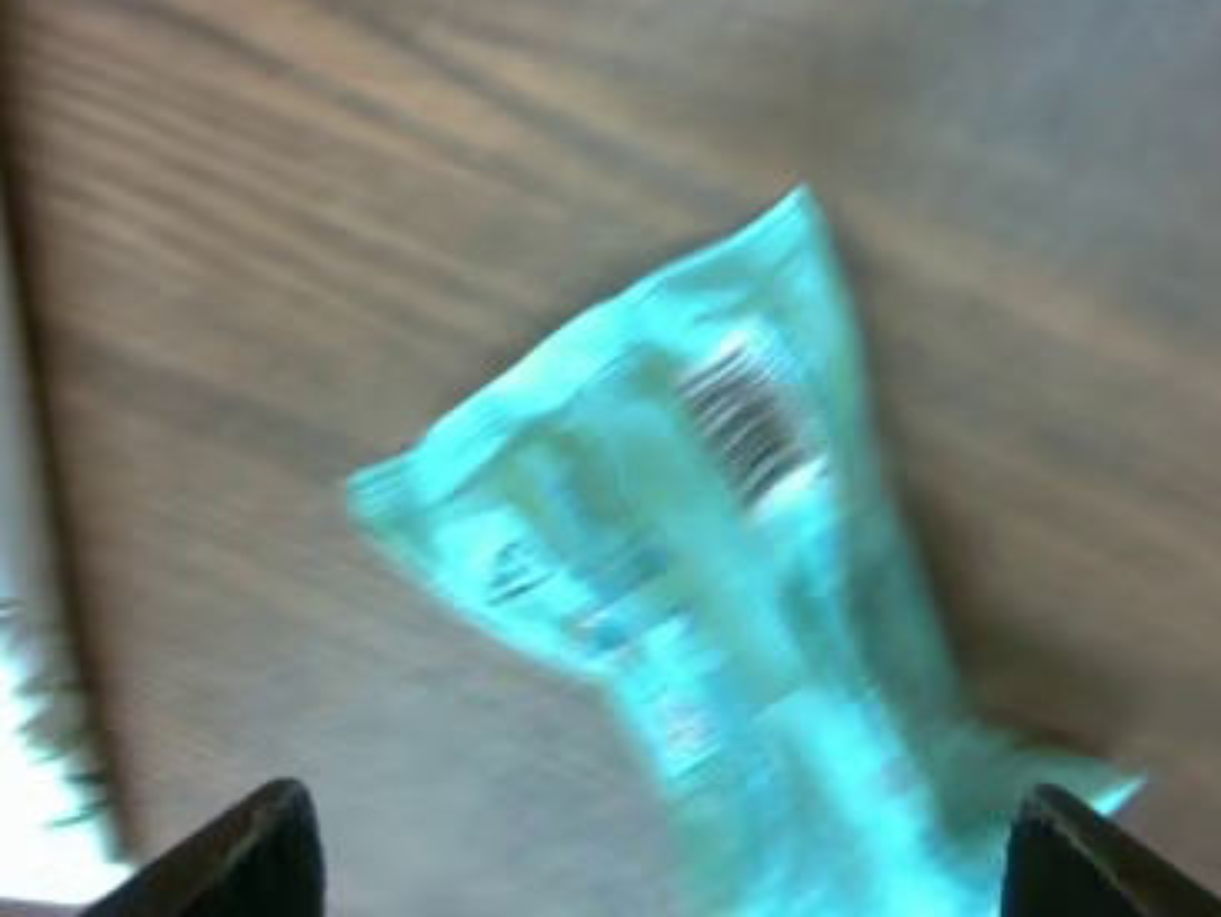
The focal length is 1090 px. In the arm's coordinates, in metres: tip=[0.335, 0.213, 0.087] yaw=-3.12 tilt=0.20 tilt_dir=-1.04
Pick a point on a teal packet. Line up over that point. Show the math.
Teal packet: at (642, 511)
Spot straight below the gripper: (710, 540)
Gap right in the image ≈ -0.011 m
Gap up in the image ≈ 0.004 m
Image right, in the arm's axes = (cos(yaw), sin(yaw)) = (cos(-3.12), sin(-3.12)) = (-1.000, -0.022)
Image up, in the arm's axes = (-sin(yaw), cos(yaw)) = (0.022, -1.000)
Move = gap right · image right + gap up · image up = -0.011 · (-1.000, -0.022) + 0.004 · (0.022, -1.000) = (0.011, -0.004) m
New position = tip + move = (0.335, 0.213) + (0.011, -0.004) = (0.346, 0.209) m
Length of the move = √(0.011² + (-0.004)²) = 0.012 m
Lined up before the move (within 0.02 m)? 0.012 < 0.02, so yes
